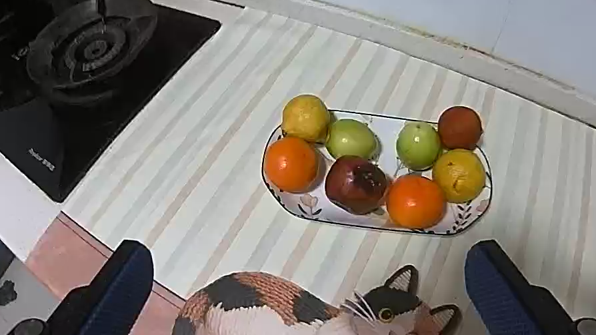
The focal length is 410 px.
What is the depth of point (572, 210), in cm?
45.5
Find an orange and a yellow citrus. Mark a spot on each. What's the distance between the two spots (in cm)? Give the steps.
Orange: pixel (293, 164), depth ≈ 44.4 cm
Yellow citrus: pixel (305, 116), depth ≈ 46.6 cm
Offset across the image ≈ 5.4 cm
Depth offset = 46.6 − 44.4 = 2.2 cm
Distance = √(offset across the image² + depth offset²) = √(5.4² + 2.2²) = 5.8 cm
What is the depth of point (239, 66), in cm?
62.1
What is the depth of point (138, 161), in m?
0.514
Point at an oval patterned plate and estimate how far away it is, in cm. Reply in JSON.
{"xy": [473, 218], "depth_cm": 43.0}
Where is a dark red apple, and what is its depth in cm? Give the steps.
Pixel: (358, 184)
Edge pixels: (329, 172), (384, 198)
Size in the image = √((384 − 329)² + (198 − 172)²) = 61 px
True size ≈ 6.4 cm
Depth = focal length × true size / size in the image = 410 × 6.4 / 61 = 43.0 cm
